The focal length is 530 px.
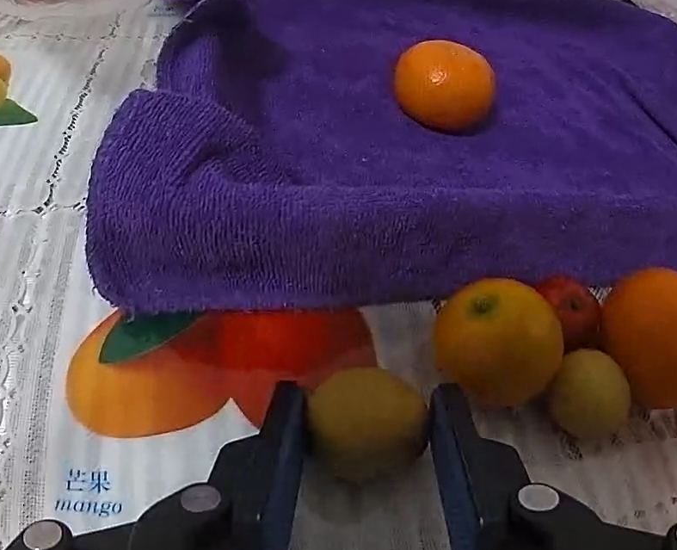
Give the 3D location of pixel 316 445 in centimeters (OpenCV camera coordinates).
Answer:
(-0.5, 3.8, 11.3)

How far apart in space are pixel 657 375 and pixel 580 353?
24 millimetres

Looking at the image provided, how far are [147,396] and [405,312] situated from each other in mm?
76

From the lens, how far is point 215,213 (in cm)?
11.8

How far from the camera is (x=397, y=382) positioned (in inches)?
4.57

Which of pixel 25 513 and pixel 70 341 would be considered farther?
pixel 70 341

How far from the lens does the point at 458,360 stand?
0.395ft

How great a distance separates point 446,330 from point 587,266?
61 millimetres

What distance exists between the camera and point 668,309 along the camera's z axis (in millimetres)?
123

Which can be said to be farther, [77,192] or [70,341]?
[77,192]

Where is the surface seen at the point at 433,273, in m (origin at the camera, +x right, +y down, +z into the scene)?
(0.026, 0.000, 0.143)

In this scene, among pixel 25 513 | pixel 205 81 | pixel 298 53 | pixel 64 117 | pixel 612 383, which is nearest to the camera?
pixel 25 513

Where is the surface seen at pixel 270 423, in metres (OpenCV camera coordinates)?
(-0.014, 0.030, 0.103)

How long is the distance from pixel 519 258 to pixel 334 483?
8.0cm

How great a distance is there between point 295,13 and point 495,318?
202 mm

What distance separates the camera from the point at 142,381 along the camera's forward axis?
12.7 centimetres

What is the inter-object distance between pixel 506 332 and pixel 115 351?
3.90 inches

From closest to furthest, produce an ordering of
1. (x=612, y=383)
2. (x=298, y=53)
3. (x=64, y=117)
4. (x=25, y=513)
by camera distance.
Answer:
(x=25, y=513)
(x=612, y=383)
(x=64, y=117)
(x=298, y=53)

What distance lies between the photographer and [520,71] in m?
0.25

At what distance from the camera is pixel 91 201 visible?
119 mm

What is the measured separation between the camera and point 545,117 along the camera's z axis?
22.9cm

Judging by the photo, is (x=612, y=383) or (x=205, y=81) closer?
(x=612, y=383)

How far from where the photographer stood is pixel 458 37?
0.27 metres
